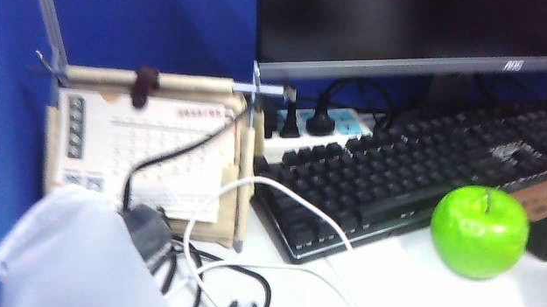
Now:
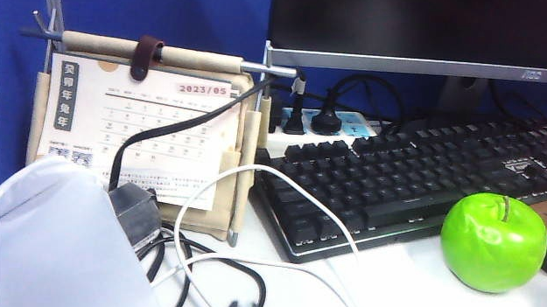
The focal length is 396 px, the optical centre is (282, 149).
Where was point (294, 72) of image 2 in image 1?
[282, 90]
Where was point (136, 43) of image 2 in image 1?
[135, 75]
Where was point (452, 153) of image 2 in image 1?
[442, 145]
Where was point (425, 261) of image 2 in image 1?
[418, 251]
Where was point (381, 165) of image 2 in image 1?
[373, 164]
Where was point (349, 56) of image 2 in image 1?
[335, 64]
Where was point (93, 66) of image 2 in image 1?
[96, 97]
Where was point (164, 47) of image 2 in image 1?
[161, 76]
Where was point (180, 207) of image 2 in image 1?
[188, 221]
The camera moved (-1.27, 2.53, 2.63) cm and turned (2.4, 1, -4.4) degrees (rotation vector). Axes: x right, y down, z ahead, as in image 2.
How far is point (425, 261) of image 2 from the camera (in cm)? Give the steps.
Match in image 1: (418, 251)
Lens distortion: small
Without the rotation = (418, 251) rotated by (-2.4, -1, 4.4) degrees = (403, 278)
Shift in x = 403 - 425 = -22 px
Pixels from centre = 403 - 282 = 121 px
Depth = (focal length · move right - pixels from centre · move ahead) / shift = (396 · (-1.27) - 121 · 2.63) / (-22) = (-502.92 - 318.23) / (-22) = -821.15 / (-22) = 37.3 cm
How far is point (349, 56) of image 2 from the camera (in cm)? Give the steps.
Match in image 1: (335, 64)
Lens distortion: small
Without the rotation = (335, 64) rotated by (-2.4, -1, 4.4) degrees = (333, 85)
Shift in y = 85 - 56 = 29 px
Pixels from centre = 85 - 149 = -64 px
Depth = (focal length · move down - pixels from centre · move ahead) / shift = (396 · 2.53 - (-64) · 2.63) / 29 = (1001.88 - (-168.32)) / 29 = 1170.2 / 29 = 40.4 cm
